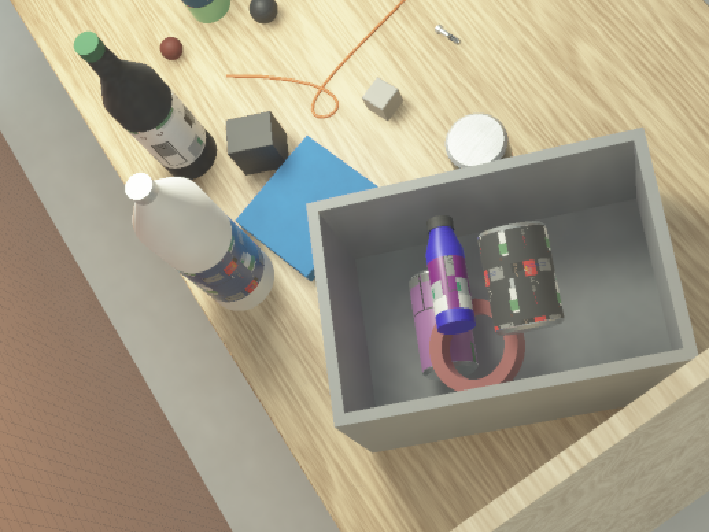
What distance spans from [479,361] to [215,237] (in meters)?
0.35

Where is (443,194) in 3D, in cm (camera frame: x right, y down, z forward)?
(10.1, -8.1, 125.6)

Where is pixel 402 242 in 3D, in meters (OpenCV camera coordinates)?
(0.059, -0.030, 1.375)

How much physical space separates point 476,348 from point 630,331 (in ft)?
0.59

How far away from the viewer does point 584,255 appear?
1335 mm

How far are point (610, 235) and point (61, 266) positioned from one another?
115.2cm

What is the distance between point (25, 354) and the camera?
1.61 metres

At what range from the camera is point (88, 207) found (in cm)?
226.4

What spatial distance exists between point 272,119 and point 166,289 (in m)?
0.81

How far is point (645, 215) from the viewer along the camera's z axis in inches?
49.43

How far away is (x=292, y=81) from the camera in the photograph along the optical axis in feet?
4.97

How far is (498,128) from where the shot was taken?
51.16 inches

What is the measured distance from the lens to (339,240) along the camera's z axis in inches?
52.69

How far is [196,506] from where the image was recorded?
6.151 feet

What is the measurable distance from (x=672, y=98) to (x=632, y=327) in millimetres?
299

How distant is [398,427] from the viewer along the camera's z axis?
121.2 centimetres

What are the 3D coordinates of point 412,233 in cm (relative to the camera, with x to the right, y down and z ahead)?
(7.0, -3.9, 135.4)
